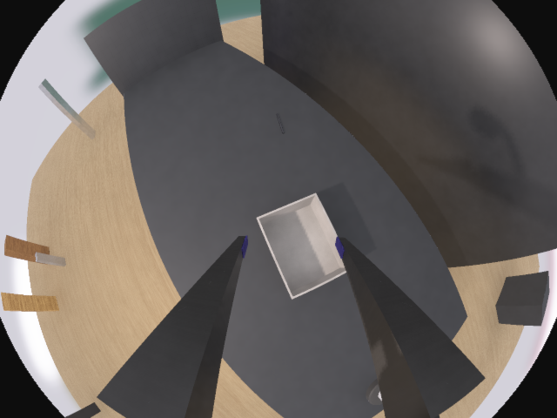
Quick one: the bin located at (302, 245) or the point at (187, 86), which is farther out from the camera?
The point at (187, 86)

What's the distance from my viewpoint to the point at (285, 178)?
37 cm

I want the depth gap: how far behind the point at (265, 350) is the point at (163, 242)?
6 cm

